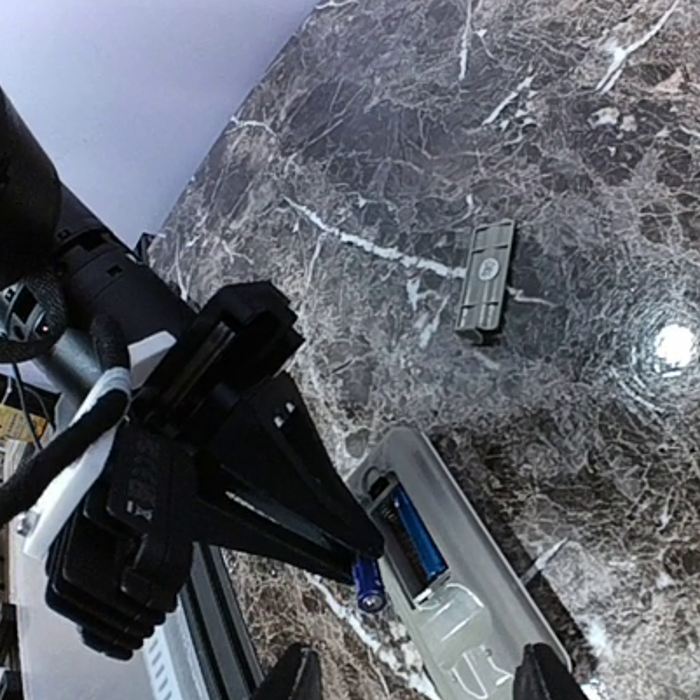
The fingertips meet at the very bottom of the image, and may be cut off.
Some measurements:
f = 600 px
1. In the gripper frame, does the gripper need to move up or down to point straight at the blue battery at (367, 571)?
down
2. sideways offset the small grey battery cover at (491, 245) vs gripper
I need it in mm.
33 millimeters right
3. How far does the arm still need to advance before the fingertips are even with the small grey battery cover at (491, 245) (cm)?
21.4 centimeters
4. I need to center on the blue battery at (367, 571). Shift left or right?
left
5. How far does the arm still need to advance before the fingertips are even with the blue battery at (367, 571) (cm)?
9.2 centimeters
